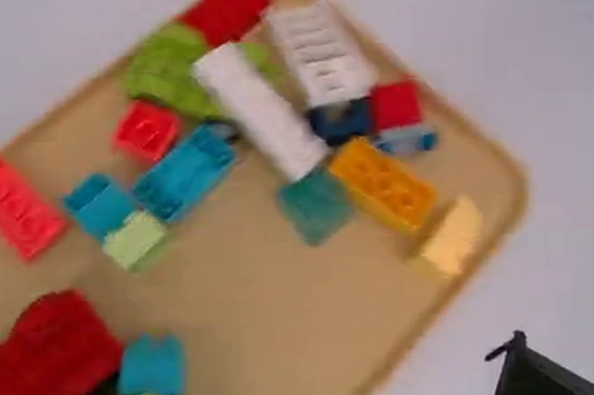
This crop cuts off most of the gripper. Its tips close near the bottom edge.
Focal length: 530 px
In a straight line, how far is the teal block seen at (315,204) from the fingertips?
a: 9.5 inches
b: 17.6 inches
a
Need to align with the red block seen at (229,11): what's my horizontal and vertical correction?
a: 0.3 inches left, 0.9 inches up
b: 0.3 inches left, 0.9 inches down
a
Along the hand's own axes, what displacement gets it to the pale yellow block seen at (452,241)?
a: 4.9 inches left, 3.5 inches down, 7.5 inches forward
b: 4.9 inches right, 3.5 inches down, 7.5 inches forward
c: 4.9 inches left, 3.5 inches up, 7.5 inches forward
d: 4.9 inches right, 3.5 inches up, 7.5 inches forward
b
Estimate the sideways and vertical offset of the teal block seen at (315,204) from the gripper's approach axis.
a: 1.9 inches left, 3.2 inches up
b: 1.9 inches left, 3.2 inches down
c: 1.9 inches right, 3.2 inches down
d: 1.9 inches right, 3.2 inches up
c
